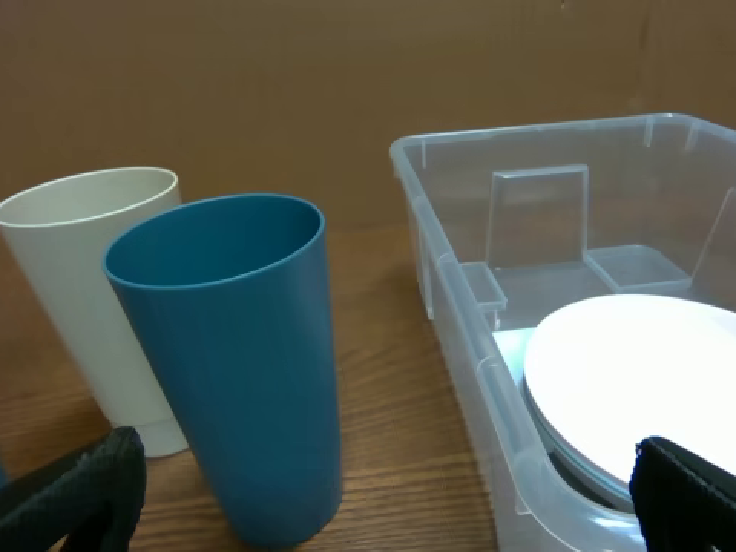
[request] Starting from the middle of the photo, should the arm slide left or right to avoid the dark cup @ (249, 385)?
[reply] right
[request] If a hook dragged the dark cup horizontally until it reached the nearer side edge of the picture, would it move left or right?
[reply] left
